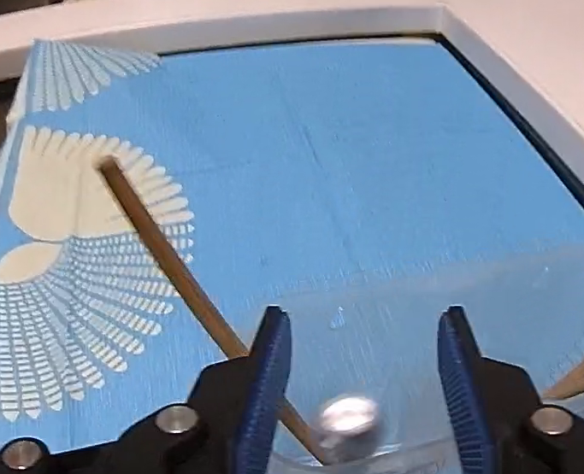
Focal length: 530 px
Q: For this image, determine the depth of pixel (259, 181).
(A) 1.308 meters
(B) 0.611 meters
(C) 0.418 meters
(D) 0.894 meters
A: C
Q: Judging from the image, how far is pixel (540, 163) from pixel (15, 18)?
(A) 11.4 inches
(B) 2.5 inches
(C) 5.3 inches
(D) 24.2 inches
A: D
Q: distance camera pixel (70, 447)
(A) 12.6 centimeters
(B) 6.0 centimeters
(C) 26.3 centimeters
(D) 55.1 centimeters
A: C
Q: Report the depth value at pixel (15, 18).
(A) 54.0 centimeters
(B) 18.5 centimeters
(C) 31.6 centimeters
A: A
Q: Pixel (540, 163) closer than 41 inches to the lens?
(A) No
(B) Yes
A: B
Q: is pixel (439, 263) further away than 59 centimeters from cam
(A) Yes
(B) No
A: B
